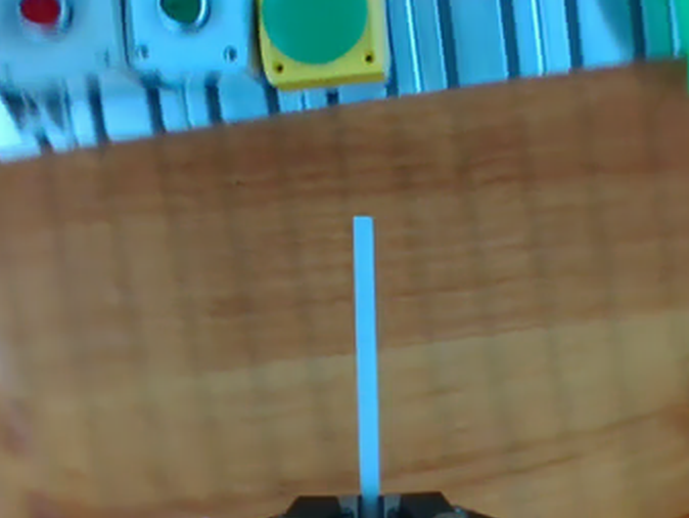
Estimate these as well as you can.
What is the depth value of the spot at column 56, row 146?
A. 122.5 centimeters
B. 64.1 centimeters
B
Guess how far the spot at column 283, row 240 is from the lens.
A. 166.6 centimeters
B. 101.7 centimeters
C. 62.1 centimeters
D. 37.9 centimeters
C
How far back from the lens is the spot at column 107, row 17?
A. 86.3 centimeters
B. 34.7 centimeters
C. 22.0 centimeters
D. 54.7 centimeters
D
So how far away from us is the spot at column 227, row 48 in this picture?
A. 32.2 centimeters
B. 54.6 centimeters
B
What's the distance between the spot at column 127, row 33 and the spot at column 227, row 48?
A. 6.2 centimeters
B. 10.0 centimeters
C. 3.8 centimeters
A
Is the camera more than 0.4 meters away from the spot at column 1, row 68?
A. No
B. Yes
B
